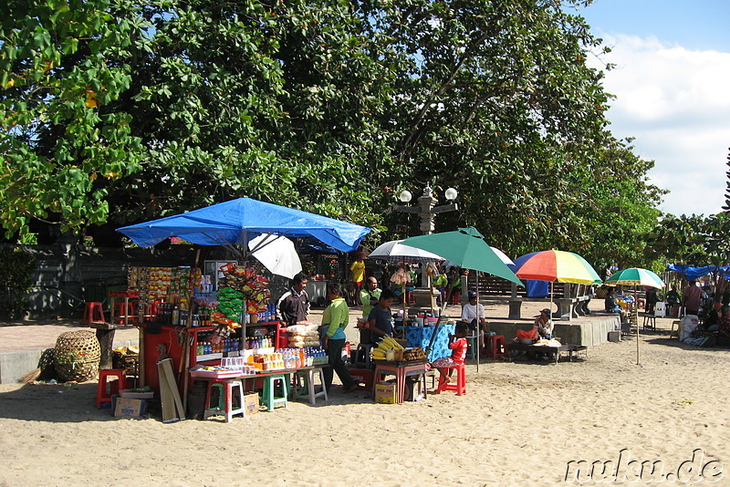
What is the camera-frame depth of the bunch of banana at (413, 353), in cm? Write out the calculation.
Edges: (403, 356), (427, 354)
Actual size parallel to the image plane: about 33.9 cm
Size in pixels = sqrt((427 - 403)^2 + (356 - 354)^2) = 24 px
Focal length: about 690 px
Distance = focal length * actual size / size in pixels = 690 * 33.9 / 24 = 974.6 cm
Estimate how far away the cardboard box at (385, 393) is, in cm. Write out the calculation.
Edges: (374, 393), (396, 393)
Actual size parallel to the image plane: about 29.7 cm
Size in pixels = 396 - 374 = 22 px
Distance = focal length * actual size / size in pixels = 690 * 29.7 / 22 = 931.5 cm
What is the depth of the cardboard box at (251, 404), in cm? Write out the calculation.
Edges: (252, 392), (252, 414)
Actual size parallel to the image plane: about 26.7 cm
Size in pixels = 414 - 392 = 22 px
Distance = focal length * actual size / size in pixels = 690 * 26.7 / 22 = 837.4 cm
